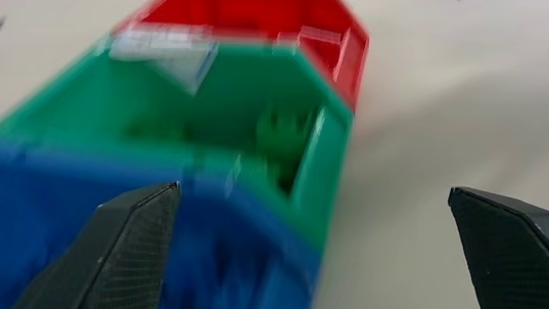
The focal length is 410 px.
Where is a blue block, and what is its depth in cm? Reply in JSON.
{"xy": [240, 277], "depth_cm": 18.6}
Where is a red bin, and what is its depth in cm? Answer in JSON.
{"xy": [304, 14], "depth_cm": 36.2}
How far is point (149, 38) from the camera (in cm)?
26.9
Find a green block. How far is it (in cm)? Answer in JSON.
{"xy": [265, 124], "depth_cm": 25.7}
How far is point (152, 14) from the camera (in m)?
0.33
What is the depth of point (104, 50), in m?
0.26
